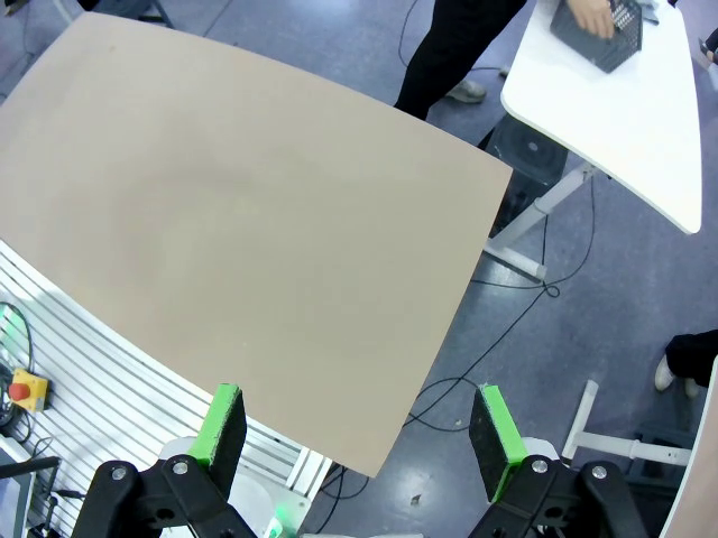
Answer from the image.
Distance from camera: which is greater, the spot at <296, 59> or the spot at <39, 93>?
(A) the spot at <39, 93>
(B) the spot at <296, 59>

(B)

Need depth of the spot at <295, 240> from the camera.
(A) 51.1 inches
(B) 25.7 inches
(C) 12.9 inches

(B)

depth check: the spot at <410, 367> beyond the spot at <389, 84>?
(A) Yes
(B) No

(B)

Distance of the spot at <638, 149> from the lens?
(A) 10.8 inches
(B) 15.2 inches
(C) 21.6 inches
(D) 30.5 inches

(D)

